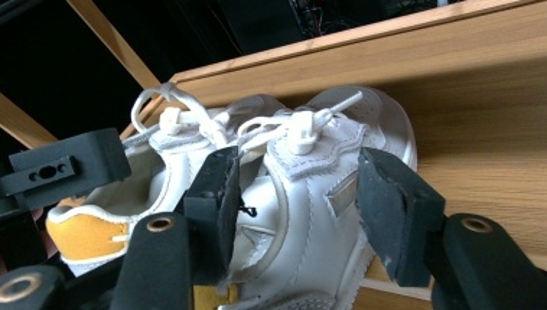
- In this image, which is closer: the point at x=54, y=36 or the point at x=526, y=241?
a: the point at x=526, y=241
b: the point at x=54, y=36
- a: the point at x=526, y=241
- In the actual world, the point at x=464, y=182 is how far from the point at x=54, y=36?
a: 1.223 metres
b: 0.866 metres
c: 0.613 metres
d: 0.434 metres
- a: 1.223 metres
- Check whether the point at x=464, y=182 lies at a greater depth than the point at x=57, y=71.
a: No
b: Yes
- a: No
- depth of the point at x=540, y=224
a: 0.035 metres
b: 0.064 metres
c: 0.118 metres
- c: 0.118 metres
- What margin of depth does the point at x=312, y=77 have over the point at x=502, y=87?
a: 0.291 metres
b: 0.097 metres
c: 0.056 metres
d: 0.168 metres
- b: 0.097 metres
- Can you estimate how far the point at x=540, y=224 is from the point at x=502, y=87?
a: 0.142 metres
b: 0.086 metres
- b: 0.086 metres
